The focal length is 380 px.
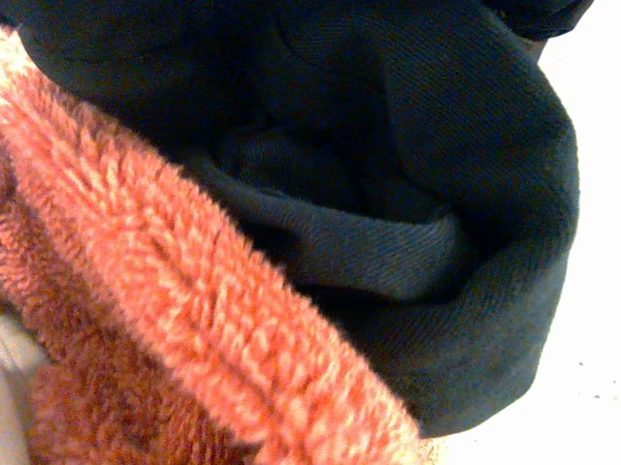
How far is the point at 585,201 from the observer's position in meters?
0.481

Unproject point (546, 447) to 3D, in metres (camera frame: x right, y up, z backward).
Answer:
(0.282, -0.257, -0.445)

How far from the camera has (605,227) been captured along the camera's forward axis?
475 millimetres

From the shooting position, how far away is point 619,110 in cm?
49.6

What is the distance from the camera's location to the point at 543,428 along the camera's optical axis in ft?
1.470

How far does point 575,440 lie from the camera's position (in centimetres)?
44.4

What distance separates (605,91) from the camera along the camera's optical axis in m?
0.501

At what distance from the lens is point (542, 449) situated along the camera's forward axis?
44.5 cm

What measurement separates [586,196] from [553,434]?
0.295m

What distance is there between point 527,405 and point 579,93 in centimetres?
40.7

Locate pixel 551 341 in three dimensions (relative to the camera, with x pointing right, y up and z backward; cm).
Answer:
(29.7, -13.7, -46.1)

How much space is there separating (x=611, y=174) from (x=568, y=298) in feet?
0.561

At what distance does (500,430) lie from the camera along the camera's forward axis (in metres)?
0.451

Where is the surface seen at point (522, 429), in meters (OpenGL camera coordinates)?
(0.256, -0.238, -0.449)

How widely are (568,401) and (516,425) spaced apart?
0.068 m

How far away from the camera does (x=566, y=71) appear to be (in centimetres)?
50.8
